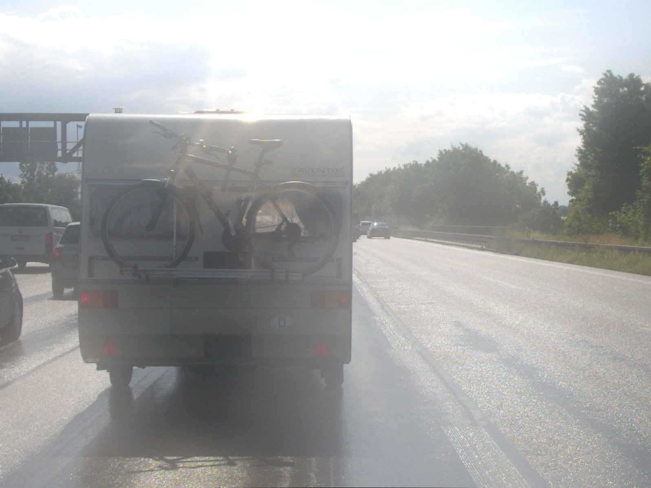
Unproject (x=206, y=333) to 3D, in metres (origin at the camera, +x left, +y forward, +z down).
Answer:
(0.91, 10.73, 0.69)

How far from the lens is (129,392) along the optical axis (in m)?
12.3

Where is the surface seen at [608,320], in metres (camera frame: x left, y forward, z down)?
(-4.30, 21.16, 1.15)

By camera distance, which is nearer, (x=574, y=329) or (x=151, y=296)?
(x=151, y=296)

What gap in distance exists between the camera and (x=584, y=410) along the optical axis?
443 inches

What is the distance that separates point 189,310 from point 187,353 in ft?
1.16

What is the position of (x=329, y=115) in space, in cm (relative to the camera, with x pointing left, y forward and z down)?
(-3, 1104, -101)

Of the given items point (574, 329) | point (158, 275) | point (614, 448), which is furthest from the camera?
point (574, 329)

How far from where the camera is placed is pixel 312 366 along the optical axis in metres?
10.8

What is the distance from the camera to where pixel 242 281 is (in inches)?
404

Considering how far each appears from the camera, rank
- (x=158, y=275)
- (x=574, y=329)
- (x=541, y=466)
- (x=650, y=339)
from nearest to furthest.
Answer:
(x=541, y=466) → (x=158, y=275) → (x=650, y=339) → (x=574, y=329)

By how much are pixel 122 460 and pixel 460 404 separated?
392 cm

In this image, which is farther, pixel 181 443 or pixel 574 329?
pixel 574 329

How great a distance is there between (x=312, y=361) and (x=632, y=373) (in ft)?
14.6

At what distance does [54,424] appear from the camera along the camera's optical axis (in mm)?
10667

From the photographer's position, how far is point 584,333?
18.9 meters

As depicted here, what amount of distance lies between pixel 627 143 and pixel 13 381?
5733 centimetres

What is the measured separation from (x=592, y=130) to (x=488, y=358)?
5394 cm

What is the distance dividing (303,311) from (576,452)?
8.12ft

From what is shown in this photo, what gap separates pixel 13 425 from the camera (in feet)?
34.2

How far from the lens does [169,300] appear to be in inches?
419

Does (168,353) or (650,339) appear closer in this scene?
(168,353)

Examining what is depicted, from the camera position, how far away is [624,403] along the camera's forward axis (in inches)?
464
